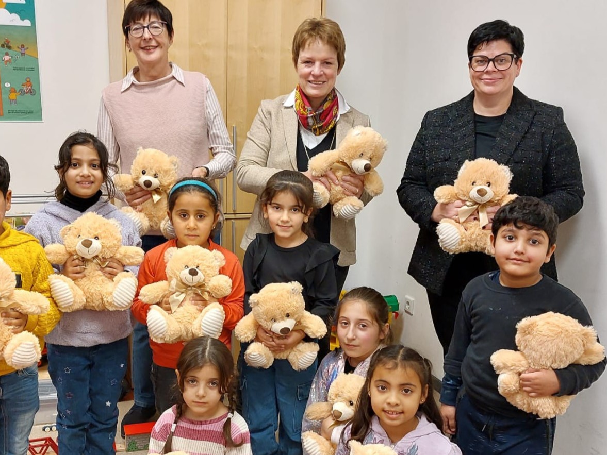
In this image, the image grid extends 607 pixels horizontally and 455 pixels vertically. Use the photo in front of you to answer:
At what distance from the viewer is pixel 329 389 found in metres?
1.86

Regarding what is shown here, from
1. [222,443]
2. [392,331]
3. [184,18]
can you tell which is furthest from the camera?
[392,331]

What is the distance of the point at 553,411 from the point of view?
5.03 ft

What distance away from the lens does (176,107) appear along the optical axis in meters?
2.28

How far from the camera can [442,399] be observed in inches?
70.7

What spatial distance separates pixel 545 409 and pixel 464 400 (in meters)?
0.24

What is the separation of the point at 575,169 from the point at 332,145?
0.85m

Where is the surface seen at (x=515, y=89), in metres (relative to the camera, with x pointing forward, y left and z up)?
(2.01, -0.73, 0.48)

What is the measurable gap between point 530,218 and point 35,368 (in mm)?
1575

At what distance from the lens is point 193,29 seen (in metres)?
2.80

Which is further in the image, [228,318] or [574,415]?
[574,415]

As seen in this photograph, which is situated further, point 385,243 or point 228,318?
point 385,243

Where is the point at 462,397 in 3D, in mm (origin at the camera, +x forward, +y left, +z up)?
(1716, -470, -506)

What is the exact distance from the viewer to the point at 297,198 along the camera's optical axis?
1.99 metres

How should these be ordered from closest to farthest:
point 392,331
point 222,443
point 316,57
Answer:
point 222,443
point 316,57
point 392,331

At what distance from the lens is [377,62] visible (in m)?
3.52

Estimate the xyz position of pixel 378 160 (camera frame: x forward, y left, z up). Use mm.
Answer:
(2133, -277, 250)

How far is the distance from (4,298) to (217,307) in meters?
0.63

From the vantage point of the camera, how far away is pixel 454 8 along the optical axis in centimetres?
292

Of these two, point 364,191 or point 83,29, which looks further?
point 83,29

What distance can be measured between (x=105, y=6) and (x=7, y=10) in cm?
50

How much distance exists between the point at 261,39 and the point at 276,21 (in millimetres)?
121

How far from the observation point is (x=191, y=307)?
183cm
